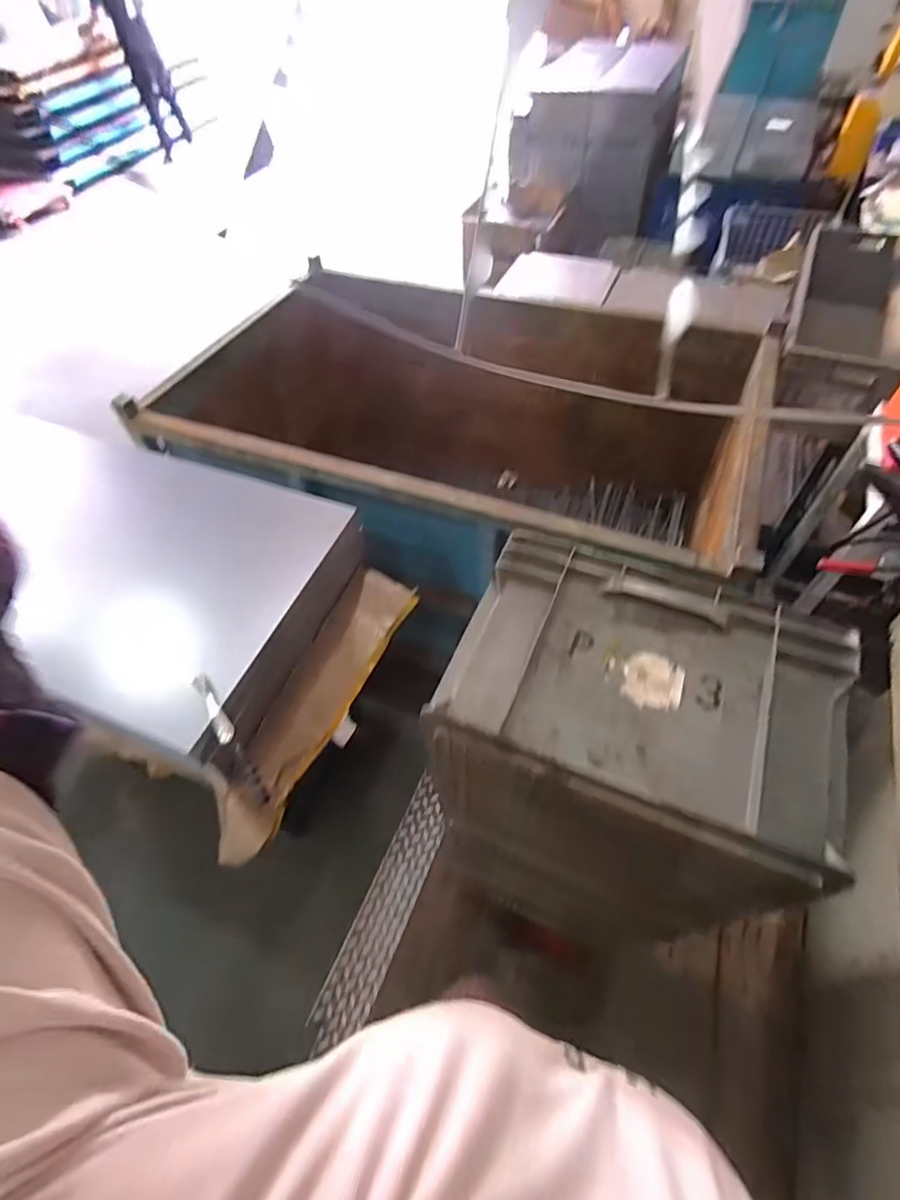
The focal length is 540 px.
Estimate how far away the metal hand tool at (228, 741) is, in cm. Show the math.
Edges: (194, 679), (261, 805)
Physical size parallel to the image plane ≈ 23.7 cm
Size in the image = √((261 − 194)² + (805 − 679)²) = 143 px
Depth = focal length × physical size ÷ size in the image = 540 × 23.7 ÷ 143 = 89.5 cm
